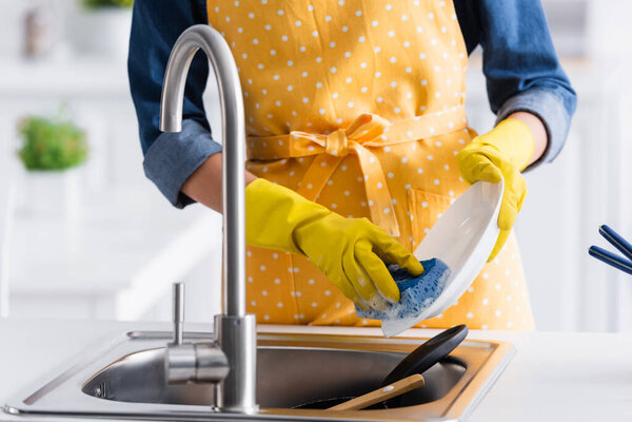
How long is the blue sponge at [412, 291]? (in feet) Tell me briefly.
0.4 ft, roughly.
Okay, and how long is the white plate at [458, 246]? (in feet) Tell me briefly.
close to 0.8 ft
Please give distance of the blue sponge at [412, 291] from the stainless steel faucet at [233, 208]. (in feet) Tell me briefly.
They're about 1.0 ft apart.
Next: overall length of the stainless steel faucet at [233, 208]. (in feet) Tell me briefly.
It's 1.4 ft long.
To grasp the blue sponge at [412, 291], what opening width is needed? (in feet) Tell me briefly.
Looks like 0.2 ft.
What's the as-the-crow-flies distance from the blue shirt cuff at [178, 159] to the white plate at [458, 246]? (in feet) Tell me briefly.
~1.6 ft
